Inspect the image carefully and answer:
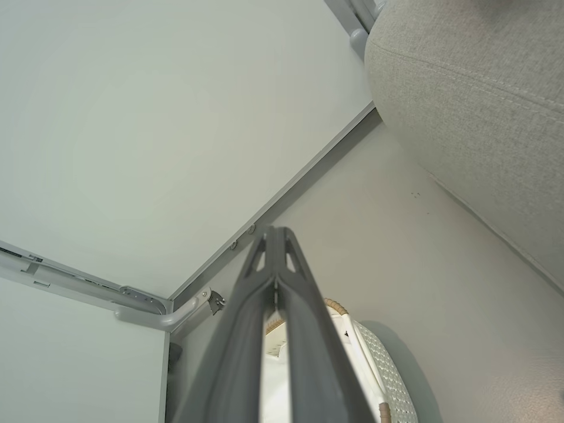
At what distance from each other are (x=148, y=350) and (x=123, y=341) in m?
0.08

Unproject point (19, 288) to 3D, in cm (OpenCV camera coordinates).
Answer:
(-64.0, 18.8, 64.7)

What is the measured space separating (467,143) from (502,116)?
0.149 ft

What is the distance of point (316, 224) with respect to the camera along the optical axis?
0.77 metres

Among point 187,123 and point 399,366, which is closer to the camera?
point 399,366

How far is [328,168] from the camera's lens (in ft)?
2.77

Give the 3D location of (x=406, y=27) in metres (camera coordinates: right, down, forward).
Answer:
(0.134, -0.199, 0.312)

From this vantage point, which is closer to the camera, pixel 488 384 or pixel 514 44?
pixel 514 44

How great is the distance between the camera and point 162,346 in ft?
2.76

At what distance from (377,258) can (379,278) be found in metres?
0.04

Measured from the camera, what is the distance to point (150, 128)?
25.34 inches

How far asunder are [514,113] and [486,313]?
338 millimetres

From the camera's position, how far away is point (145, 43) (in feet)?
1.79

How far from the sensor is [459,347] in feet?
1.41

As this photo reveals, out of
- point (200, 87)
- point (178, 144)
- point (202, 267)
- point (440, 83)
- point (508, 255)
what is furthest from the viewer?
point (202, 267)

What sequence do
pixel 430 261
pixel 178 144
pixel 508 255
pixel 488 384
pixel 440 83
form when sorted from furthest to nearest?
pixel 178 144
pixel 430 261
pixel 508 255
pixel 488 384
pixel 440 83

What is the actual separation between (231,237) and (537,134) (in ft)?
2.56

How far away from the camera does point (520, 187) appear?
226 mm

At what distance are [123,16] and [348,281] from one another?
0.68 metres

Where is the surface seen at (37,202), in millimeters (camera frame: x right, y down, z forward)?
(-616, -23, 677)

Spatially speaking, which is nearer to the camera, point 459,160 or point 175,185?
point 459,160

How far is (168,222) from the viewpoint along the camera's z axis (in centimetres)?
80.4

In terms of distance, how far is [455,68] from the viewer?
0.25 metres
